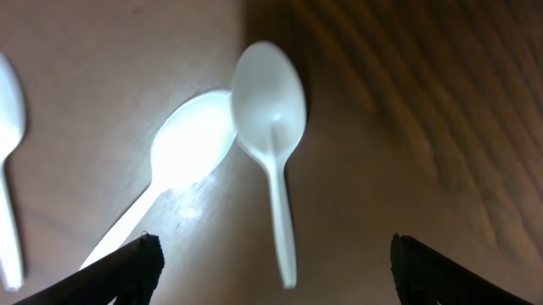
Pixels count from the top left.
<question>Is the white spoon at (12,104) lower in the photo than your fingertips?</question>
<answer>no</answer>
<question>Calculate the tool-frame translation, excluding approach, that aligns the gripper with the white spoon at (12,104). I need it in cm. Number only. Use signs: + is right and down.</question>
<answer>[-13.9, -3.1]</answer>
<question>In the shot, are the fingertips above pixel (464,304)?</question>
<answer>yes</answer>
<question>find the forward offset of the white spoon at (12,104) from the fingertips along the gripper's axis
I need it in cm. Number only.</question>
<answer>7.1</answer>
